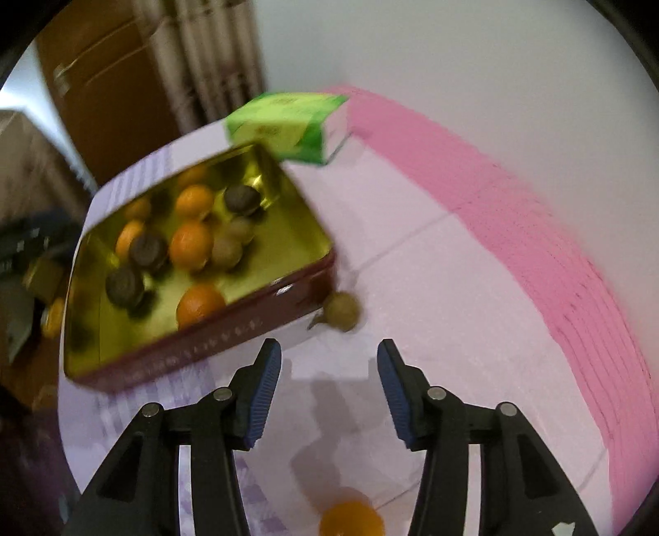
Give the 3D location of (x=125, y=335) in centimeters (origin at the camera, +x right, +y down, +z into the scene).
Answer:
(-18.4, 5.1, 16.8)

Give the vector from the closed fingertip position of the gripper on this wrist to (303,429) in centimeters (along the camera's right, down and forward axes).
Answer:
(-1.7, 5.2, 0.0)

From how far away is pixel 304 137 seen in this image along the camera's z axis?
0.772 ft

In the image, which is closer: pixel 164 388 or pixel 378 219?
pixel 164 388

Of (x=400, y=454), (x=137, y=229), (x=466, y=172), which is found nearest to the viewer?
(x=400, y=454)

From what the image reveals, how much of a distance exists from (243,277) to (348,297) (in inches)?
3.57

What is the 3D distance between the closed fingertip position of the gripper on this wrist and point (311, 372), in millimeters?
31

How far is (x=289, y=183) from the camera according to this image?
0.569 feet

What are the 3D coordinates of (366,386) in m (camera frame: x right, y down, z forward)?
(0.022, 0.065, 0.141)

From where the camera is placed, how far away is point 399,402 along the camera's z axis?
7.8cm

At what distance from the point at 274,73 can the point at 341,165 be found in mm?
573

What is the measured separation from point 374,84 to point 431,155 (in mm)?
235

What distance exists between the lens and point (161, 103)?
0.668 m

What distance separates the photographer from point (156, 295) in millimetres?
186

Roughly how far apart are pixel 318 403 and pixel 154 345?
0.336 ft

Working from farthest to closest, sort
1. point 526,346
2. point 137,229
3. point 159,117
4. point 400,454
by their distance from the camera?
point 159,117 → point 137,229 → point 526,346 → point 400,454

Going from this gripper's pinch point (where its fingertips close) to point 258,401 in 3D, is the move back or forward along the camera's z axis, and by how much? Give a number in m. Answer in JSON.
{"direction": "back", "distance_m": 0.053}

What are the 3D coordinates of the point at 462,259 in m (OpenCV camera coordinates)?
(0.106, -0.015, 0.182)

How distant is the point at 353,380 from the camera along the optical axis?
14.4 centimetres

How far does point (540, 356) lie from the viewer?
14.4 cm

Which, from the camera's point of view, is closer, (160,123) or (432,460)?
(432,460)

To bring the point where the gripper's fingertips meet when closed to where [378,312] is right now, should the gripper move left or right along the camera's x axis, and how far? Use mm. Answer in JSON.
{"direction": "right", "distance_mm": 31}

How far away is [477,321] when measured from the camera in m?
0.158

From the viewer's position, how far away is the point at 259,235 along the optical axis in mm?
212

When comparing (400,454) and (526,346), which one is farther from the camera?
(526,346)

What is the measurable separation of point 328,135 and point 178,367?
0.256m

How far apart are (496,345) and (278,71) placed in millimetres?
778
